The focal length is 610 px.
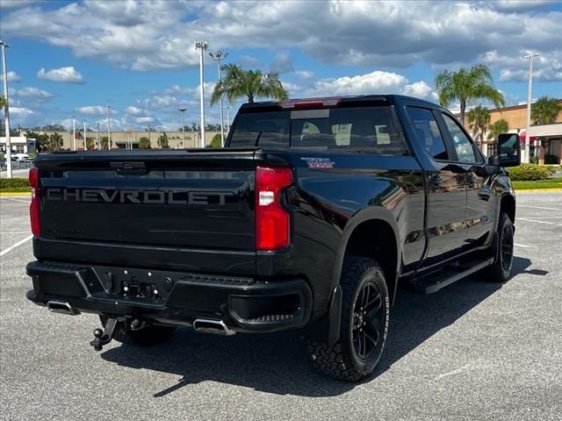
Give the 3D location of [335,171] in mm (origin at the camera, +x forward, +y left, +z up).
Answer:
(3748, -337, 240)

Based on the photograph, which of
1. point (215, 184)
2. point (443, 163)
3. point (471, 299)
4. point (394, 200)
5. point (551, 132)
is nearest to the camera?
point (215, 184)

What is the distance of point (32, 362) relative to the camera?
14.9 ft

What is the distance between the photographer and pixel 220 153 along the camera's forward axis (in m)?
3.29

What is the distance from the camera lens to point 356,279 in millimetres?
3883

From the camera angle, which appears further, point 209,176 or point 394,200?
point 394,200

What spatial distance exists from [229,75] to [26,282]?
30601 mm

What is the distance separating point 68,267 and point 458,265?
3.83m

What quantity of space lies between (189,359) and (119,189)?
161cm

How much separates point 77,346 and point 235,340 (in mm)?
1267

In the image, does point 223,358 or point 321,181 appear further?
point 223,358

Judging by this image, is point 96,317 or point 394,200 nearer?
point 394,200

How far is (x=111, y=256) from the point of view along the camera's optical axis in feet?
12.1

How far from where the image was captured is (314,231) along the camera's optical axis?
348cm

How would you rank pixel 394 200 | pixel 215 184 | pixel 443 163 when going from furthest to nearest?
pixel 443 163 → pixel 394 200 → pixel 215 184

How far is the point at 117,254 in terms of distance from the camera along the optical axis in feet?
12.0

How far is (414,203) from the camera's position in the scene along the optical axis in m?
4.71

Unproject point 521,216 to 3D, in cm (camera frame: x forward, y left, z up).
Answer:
(1398, -550, -13)

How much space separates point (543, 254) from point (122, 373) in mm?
6728

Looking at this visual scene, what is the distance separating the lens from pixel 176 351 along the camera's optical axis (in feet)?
15.8

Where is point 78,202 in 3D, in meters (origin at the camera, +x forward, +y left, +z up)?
(3.81, 1.26, 0.05)

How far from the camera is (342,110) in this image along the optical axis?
5137mm

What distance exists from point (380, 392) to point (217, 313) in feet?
4.24
